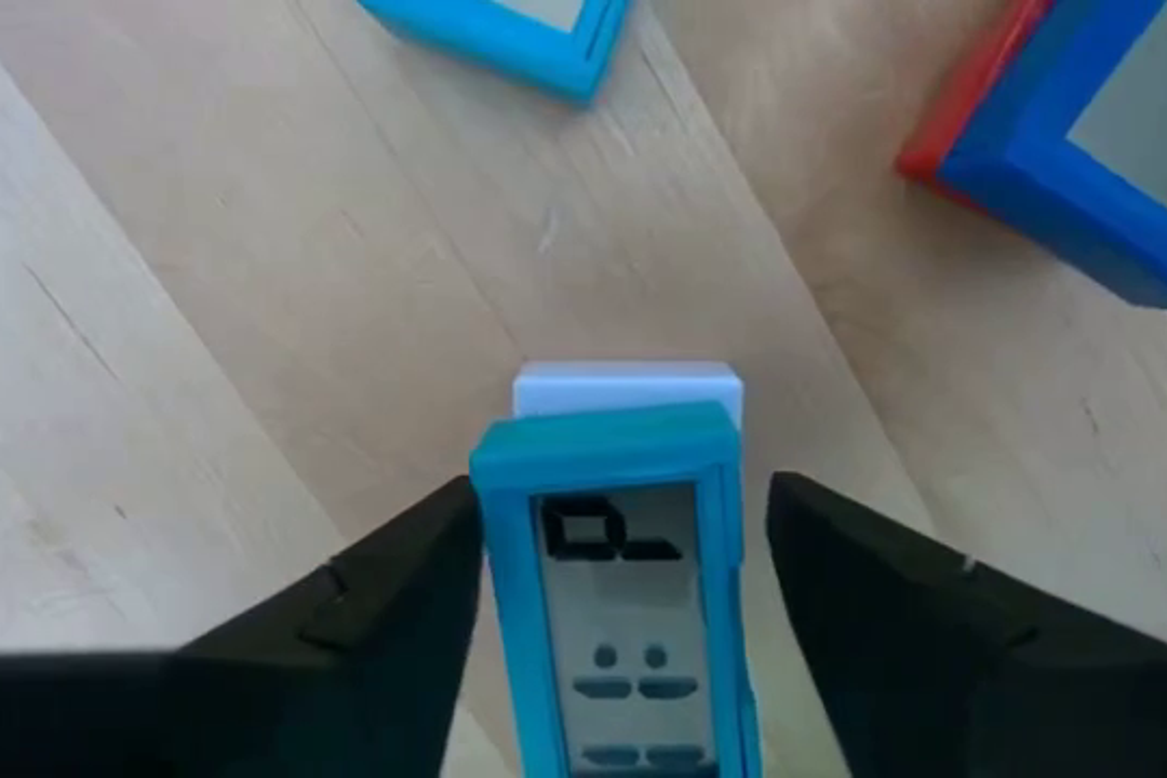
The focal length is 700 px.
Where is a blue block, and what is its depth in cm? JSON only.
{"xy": [599, 454], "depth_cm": 9.1}
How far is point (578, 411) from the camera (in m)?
0.104
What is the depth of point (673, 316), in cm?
11.8
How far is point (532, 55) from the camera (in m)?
0.095
